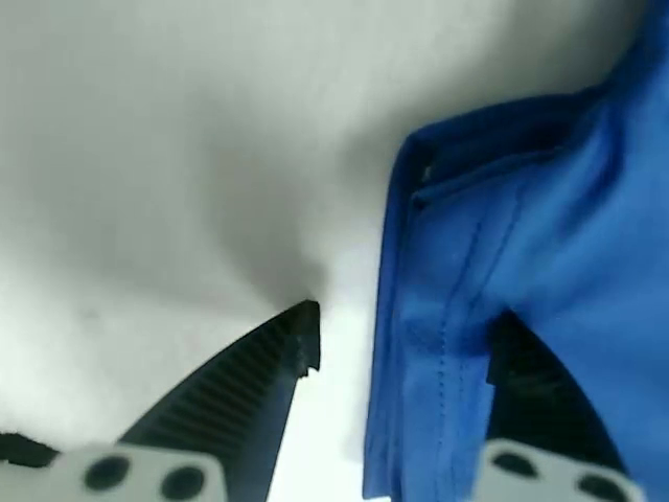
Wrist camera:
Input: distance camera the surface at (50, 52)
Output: About 4 in.
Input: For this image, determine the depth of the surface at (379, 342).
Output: About 5 in.
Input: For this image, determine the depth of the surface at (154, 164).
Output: About 4 in.
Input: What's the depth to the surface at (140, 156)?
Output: About 4 in.
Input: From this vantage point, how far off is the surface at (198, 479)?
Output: About 3 in.
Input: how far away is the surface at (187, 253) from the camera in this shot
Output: About 4 in.
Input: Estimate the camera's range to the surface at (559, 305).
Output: About 4 in.
